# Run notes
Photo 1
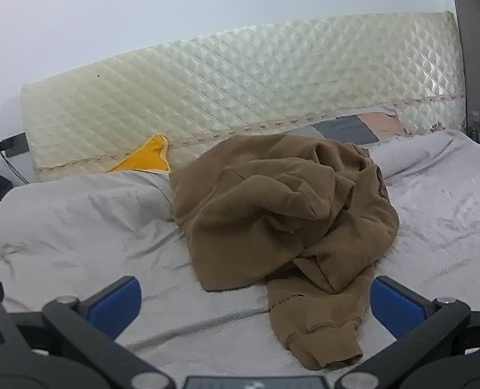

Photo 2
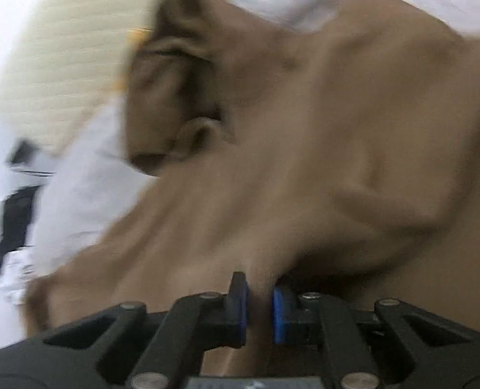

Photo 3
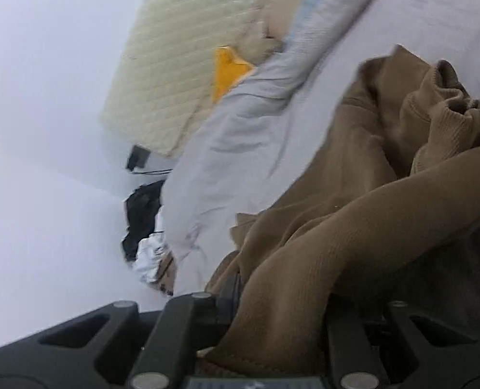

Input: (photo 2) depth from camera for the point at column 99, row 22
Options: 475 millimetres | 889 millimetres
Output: 889 millimetres
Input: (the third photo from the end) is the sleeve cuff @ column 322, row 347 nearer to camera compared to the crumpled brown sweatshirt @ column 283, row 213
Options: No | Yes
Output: Yes
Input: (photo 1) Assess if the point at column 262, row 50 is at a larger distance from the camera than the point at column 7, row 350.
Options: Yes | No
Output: Yes
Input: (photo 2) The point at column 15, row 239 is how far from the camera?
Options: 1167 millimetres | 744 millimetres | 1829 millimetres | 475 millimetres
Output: 1167 millimetres
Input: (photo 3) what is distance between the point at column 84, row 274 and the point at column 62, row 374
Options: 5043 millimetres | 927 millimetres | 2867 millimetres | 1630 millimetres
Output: 1630 millimetres
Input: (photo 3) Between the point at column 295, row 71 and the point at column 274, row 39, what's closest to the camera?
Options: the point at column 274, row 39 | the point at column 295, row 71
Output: the point at column 295, row 71
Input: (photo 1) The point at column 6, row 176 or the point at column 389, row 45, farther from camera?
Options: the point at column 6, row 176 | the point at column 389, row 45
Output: the point at column 6, row 176
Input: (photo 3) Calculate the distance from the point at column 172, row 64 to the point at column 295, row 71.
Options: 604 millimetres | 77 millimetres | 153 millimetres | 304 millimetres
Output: 604 millimetres
